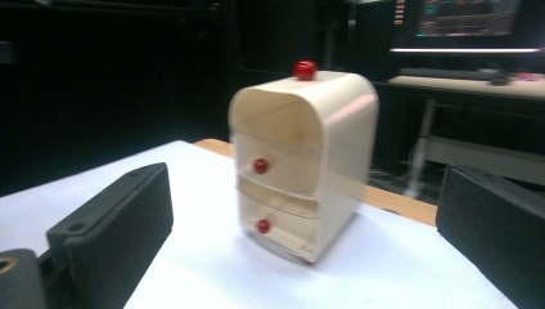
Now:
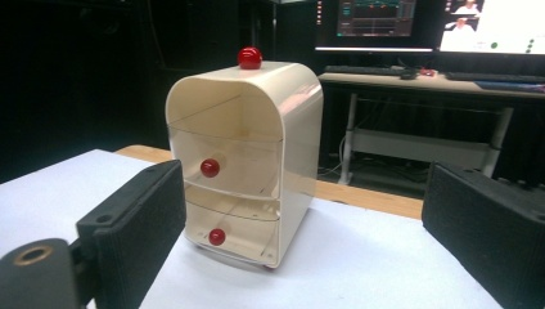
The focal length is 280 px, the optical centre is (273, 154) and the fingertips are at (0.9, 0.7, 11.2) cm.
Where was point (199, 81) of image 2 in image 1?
[257, 91]
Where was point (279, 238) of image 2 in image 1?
[318, 236]
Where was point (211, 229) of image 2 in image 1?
[259, 219]
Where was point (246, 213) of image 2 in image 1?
[293, 209]
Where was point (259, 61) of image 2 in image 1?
[312, 73]
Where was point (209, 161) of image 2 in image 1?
[261, 160]
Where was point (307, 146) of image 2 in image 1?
[355, 153]
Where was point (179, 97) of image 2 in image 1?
[241, 103]
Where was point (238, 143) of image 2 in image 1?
[287, 147]
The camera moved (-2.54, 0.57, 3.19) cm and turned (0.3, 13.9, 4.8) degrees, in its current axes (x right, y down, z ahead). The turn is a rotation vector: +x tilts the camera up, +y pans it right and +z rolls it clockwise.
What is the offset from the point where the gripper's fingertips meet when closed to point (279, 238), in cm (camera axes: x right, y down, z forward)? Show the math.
Same point in image 1: (318, 236)
Lens distortion: small
With the camera's turn undone = (318, 236) rotated by (-0.3, -13.9, -4.8) degrees = (256, 235)
Parallax in x = 256 − 279 = -23 px
Pixels from centre = 256 − 273 = -17 px
Depth = (focal length × move right − pixels from centre × move ahead) ÷ parallax = (280 × (-2.54) − (-17) × 3.19) ÷ (-23) = (-711.2 − (-54.23)) ÷ (-23) = -656.97 ÷ (-23) = 28.6 cm
Right of the camera = (x − centre x) × depth ÷ focal length = (279 − 273) × 28.6 ÷ 280 = 0.6 cm
Down from the camera = (y − centre y) × depth ÷ focal length = (238 − 154) × 28.6 ÷ 280 = 8.6 cm
Offset = (right, down, depth) − fingertips = (0.6, 8.6, 28.6) − (0.9, 0.7, 11.2) = (-0.3, 7.9, 17.4) cm
If I closed now, would that point be between the fingertips? no
